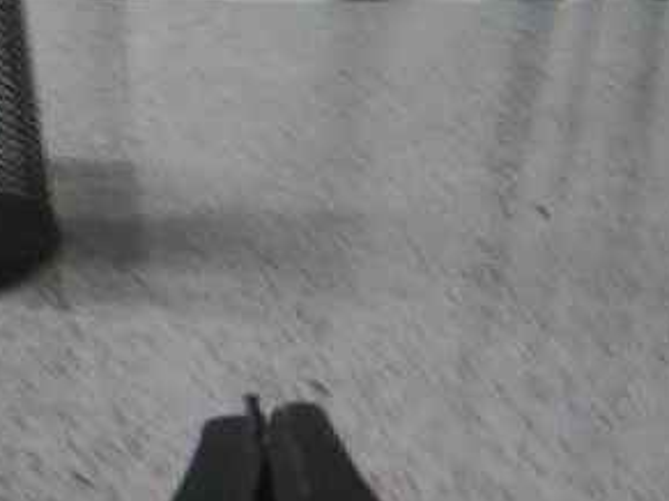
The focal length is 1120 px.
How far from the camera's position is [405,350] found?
30.1 cm

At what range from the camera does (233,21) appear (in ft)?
1.887

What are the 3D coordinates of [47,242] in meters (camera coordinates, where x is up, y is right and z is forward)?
(0.002, -0.091, 0.353)

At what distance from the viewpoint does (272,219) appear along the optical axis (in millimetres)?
374

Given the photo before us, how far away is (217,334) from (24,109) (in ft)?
0.305

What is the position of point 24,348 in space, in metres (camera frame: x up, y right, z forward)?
(-0.027, -0.086, 0.308)

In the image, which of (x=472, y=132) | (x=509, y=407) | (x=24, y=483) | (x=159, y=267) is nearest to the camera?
(x=24, y=483)

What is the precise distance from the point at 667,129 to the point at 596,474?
209 mm

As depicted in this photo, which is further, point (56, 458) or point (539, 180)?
point (539, 180)

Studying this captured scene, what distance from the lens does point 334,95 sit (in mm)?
477

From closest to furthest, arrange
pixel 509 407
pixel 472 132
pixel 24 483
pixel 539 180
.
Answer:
pixel 24 483 → pixel 509 407 → pixel 539 180 → pixel 472 132

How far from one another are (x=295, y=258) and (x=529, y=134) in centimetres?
12.9

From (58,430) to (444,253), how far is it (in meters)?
0.133

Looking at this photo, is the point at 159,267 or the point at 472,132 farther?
the point at 472,132

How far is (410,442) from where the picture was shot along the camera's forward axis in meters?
0.268

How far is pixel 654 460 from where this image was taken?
0.851ft

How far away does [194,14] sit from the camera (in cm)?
59.2

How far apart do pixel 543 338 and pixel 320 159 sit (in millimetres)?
141

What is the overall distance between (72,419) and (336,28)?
1.069 ft

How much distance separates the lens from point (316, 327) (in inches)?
12.33

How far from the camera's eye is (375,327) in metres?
0.312

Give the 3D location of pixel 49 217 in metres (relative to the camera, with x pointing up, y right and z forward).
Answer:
(0.011, -0.091, 0.355)

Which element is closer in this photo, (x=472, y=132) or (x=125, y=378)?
(x=125, y=378)
